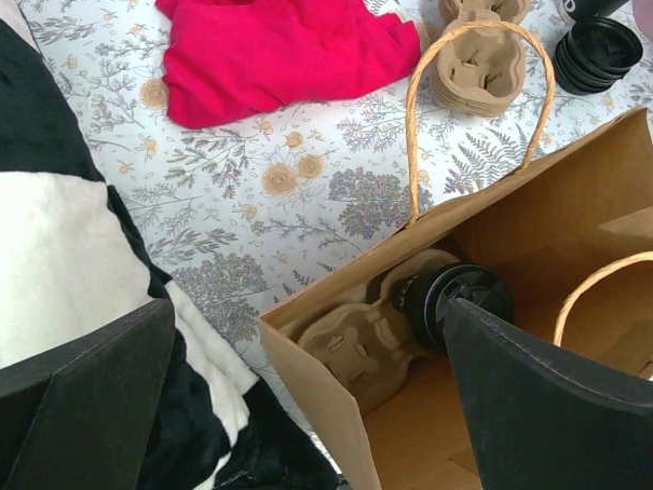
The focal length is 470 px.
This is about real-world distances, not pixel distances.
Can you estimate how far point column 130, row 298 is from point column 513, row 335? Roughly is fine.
Around 13 in.

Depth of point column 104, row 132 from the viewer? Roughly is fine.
Estimated at 21 in.

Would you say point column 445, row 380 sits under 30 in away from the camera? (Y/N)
Y.

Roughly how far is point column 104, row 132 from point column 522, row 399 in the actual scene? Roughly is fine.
That's roughly 22 in.

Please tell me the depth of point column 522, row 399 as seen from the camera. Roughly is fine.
That's 4 in.

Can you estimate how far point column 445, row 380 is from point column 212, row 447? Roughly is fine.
9 in

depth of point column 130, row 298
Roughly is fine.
Point column 130, row 298 sits about 15 in away.

